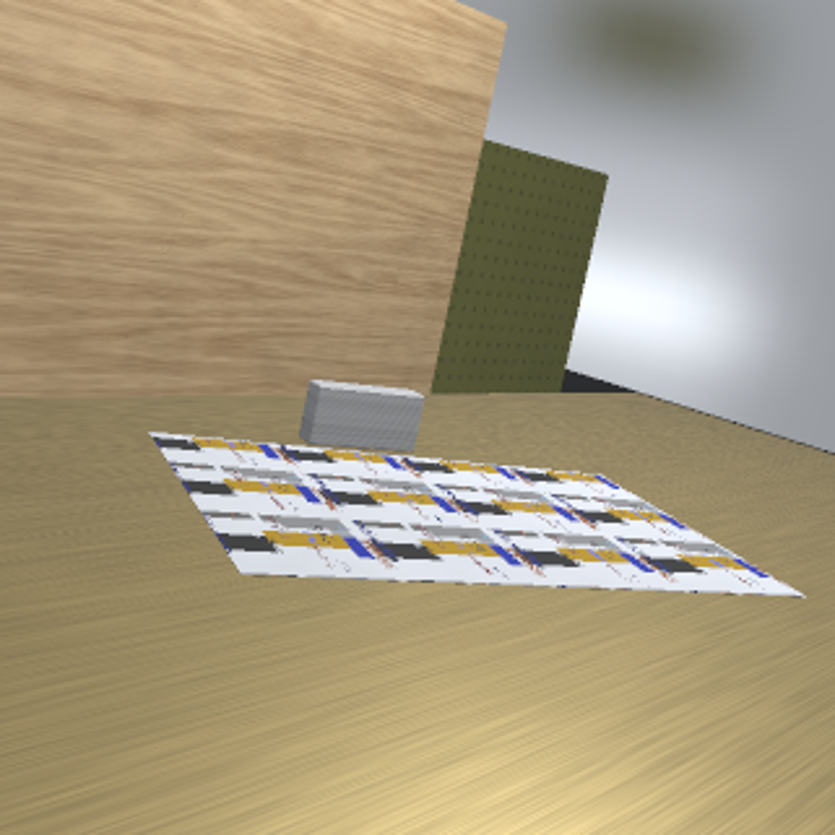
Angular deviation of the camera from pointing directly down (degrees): 79
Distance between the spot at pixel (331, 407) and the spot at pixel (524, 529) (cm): 15
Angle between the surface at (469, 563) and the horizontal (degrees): 0
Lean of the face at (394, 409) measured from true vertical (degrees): 1
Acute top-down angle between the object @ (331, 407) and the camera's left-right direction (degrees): 27
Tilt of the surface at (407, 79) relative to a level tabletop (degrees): 90
